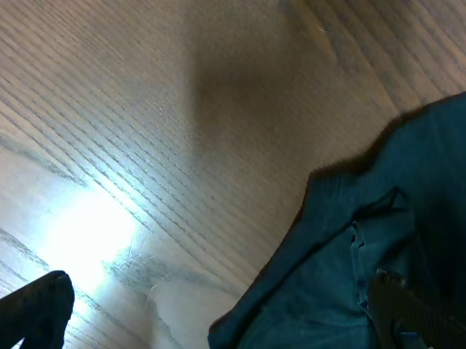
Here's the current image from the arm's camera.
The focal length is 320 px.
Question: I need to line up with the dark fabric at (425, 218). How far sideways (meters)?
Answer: 0.166 m to the right

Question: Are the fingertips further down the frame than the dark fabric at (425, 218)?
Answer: yes

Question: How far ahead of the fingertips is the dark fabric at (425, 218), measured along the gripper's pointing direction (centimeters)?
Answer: around 14.3 cm

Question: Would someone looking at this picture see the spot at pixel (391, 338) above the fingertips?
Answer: no

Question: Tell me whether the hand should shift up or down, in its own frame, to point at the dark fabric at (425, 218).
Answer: down

